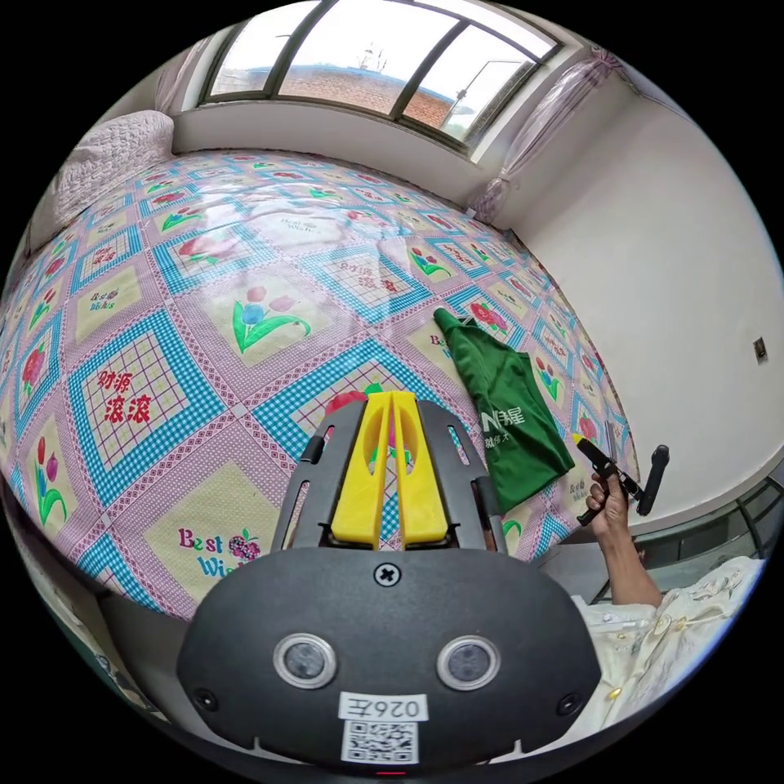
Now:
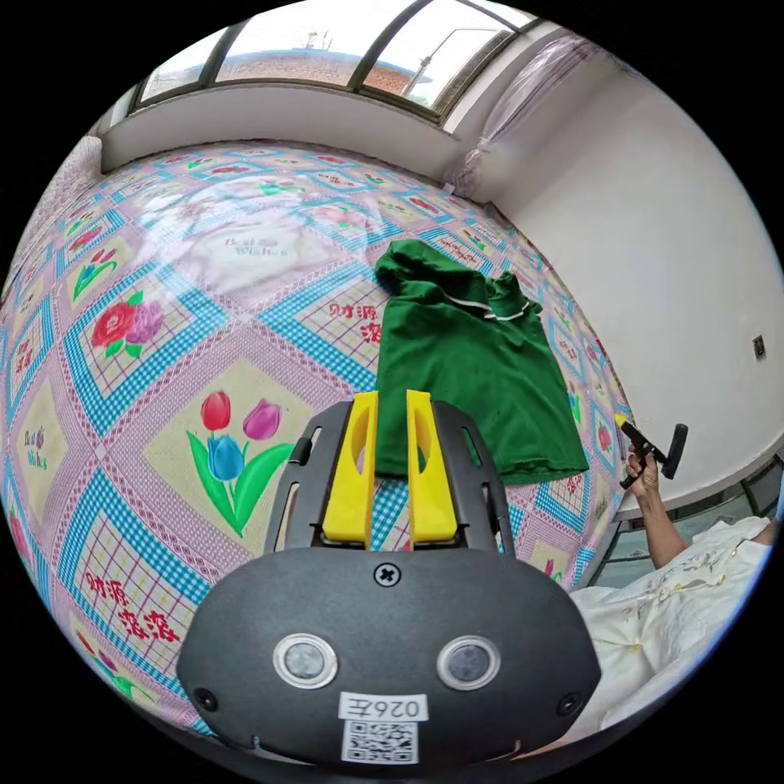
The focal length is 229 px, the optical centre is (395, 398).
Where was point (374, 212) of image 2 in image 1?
[392, 219]
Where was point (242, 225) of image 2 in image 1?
[292, 213]
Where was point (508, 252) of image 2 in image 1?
[513, 268]
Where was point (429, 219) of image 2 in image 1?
[439, 231]
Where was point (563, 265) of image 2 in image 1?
[569, 284]
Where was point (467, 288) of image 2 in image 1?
moved
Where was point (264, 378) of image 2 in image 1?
[297, 285]
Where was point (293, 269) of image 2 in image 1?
[327, 242]
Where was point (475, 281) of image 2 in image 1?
moved
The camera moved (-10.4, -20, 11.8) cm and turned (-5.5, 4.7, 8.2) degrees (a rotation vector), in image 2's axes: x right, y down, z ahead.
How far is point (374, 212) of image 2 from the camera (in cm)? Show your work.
In image 1: (392, 219)
Lens distortion: too large to triangulate
Depth ~ 52.7 cm
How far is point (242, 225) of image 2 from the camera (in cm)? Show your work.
In image 1: (292, 213)
Lens distortion: too large to triangulate
Depth ~ 31.3 cm
